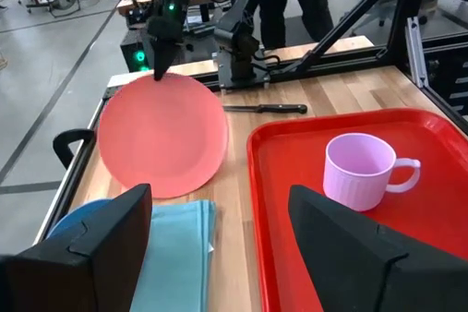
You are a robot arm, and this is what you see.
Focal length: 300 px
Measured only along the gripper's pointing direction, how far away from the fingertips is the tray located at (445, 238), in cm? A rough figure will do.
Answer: 24 cm.
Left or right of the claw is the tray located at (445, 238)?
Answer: Right.
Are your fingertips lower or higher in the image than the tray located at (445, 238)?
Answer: Higher.
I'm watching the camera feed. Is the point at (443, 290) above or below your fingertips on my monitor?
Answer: Below.
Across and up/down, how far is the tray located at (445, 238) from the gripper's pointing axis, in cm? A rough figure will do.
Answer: Right 32 cm and down 20 cm.
